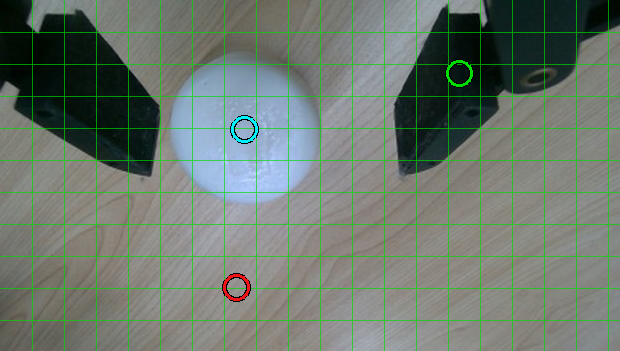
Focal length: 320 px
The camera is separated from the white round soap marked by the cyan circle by 0.129 meters.
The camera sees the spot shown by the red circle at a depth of 0.202 meters.
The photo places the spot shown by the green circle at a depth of 0.065 meters.
